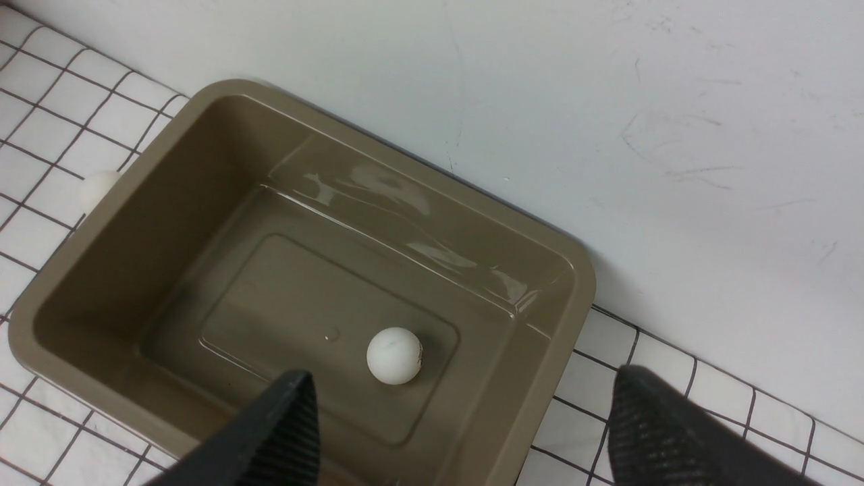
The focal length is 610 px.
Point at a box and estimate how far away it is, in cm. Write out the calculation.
Pixel: (134, 223)
Edges: (95, 208), (539, 425)
Apparent span = sqrt((539 - 95)^2 + (425 - 208)^2) = 494 px
Real span ≈ 30.6 cm
Distance from the camera = focal length * real span / apparent span = 610 * 30.6 / 494 = 37.8 cm
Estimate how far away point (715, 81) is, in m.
0.259
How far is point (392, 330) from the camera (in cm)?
44.0
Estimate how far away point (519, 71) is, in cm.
31.2
